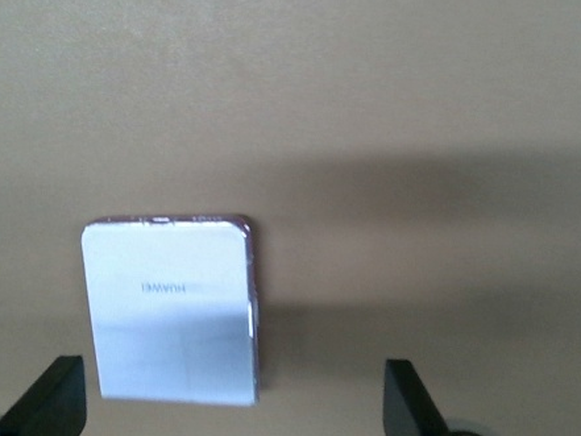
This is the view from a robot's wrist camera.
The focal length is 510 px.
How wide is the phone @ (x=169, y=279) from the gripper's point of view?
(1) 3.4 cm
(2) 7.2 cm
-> 2
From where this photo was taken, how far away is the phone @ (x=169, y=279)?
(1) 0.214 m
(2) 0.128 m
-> 1
